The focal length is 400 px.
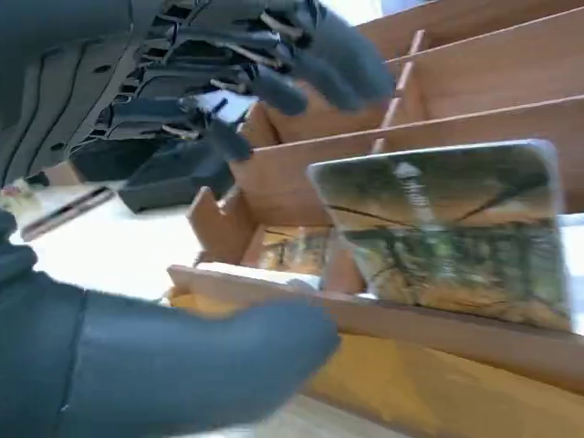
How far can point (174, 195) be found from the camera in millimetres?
495

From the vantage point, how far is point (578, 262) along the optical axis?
4.70 inches

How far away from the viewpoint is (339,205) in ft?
0.351

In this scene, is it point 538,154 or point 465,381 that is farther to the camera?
point 465,381

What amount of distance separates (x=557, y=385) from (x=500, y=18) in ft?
0.556

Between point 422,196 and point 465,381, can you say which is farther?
point 465,381

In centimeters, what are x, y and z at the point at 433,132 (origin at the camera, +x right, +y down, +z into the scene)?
(5.8, -3.6, 16.4)

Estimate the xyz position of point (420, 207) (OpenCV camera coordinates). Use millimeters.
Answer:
(30, -3, 94)

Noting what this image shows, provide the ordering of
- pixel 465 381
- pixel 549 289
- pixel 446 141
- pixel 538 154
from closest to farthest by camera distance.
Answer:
pixel 538 154 < pixel 549 289 < pixel 465 381 < pixel 446 141

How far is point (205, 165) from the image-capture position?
1.566 feet

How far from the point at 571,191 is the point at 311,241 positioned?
0.123 metres

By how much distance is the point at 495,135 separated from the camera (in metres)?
0.154

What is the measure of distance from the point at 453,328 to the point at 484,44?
13.5cm

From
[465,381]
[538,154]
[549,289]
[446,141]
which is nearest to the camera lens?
[538,154]

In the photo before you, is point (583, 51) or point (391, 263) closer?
point (391, 263)

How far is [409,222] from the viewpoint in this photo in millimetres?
99

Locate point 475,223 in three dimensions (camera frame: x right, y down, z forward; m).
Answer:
(0.041, 0.001, 0.089)

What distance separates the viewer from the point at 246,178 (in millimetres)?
237

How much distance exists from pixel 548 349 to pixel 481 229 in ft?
0.127

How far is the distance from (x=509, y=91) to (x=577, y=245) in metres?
0.091

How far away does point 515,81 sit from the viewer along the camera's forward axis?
182 mm

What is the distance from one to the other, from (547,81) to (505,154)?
0.135m

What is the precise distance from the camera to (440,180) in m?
0.086
